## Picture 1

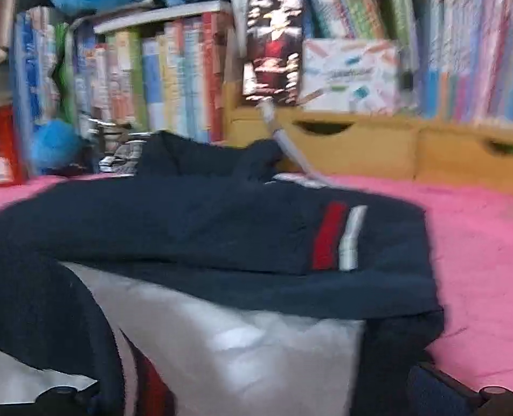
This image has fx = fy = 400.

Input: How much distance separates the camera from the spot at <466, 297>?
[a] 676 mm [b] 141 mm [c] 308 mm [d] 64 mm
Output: c
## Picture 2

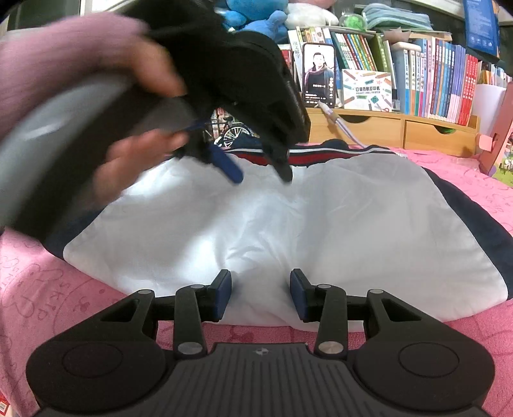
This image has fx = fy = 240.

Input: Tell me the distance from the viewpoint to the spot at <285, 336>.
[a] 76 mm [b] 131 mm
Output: b
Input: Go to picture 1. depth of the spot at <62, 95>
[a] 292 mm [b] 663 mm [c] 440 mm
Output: b
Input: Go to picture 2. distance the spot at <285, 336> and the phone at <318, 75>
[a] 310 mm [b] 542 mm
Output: b
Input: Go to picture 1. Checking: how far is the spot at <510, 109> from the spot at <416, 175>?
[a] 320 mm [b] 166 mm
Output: b
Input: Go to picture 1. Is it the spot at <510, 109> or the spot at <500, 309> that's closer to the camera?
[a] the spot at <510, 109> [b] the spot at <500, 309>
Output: b
